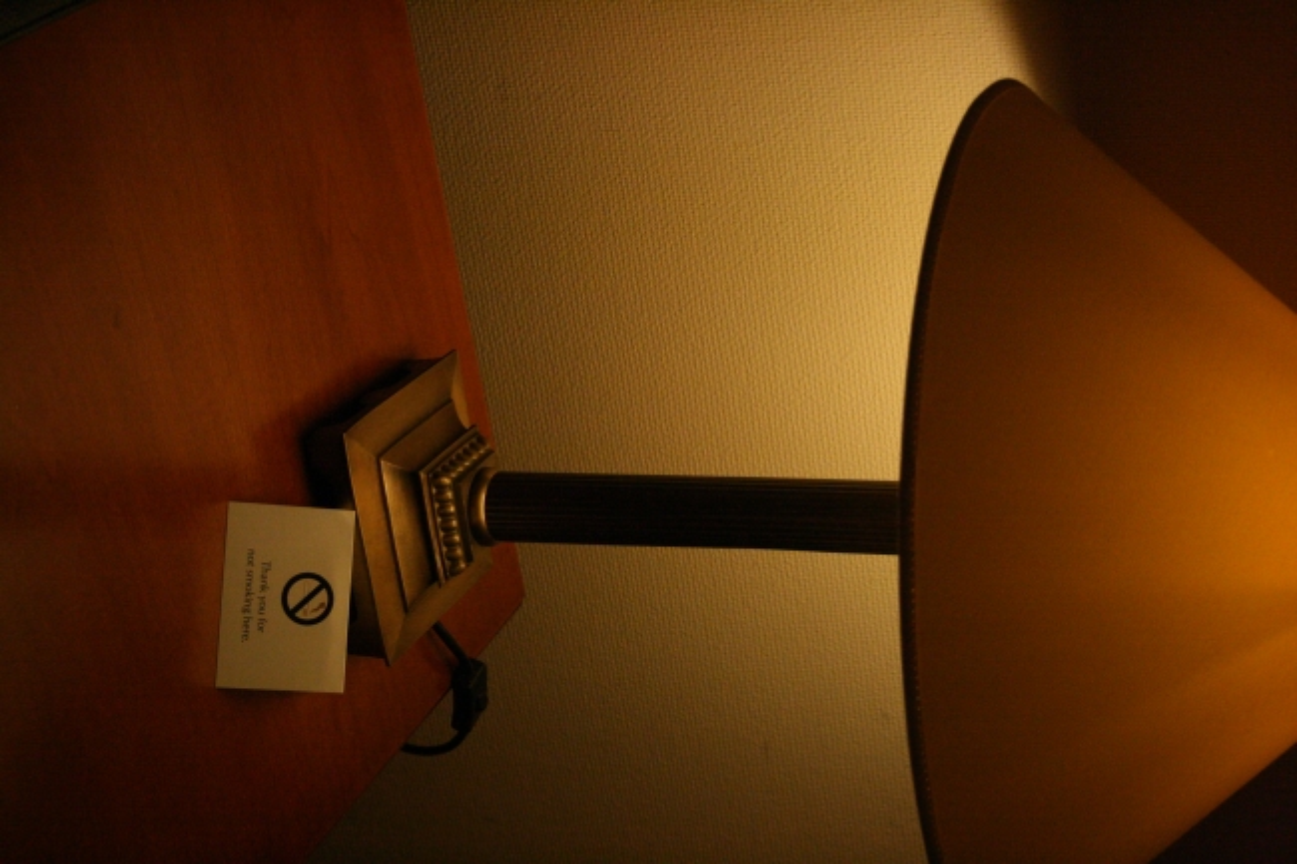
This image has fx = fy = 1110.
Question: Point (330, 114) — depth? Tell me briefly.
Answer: Estimated at 60.8 centimeters.

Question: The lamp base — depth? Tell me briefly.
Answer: Estimated at 59.8 centimeters.

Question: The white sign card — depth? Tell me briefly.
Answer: Estimated at 54.4 centimeters.

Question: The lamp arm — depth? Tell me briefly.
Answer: Estimated at 59.3 centimeters.

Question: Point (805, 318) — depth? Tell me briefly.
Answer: Estimated at 84.3 centimeters.

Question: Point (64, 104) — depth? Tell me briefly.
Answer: Estimated at 46.7 centimeters.

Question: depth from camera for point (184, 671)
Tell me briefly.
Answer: 50.9 centimeters or so.

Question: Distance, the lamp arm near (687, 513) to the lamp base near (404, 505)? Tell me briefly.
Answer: Around 15.2 centimeters.

